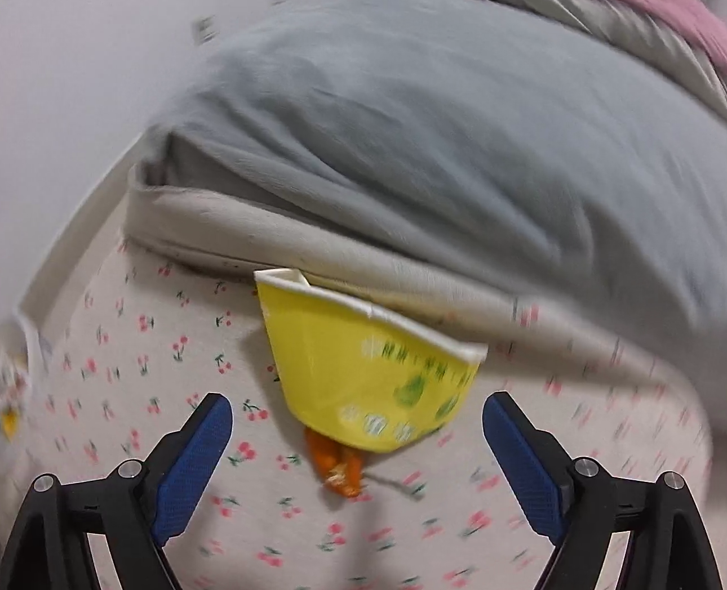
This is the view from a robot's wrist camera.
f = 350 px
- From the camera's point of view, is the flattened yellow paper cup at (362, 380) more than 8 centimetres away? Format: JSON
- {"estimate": true}
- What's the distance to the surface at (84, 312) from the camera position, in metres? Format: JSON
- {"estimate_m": 0.228}
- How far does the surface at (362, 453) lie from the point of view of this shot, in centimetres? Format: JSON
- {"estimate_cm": 19.1}
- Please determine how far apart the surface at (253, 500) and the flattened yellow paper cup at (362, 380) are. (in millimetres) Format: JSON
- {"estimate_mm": 105}
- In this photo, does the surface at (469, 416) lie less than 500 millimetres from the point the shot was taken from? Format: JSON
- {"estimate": true}
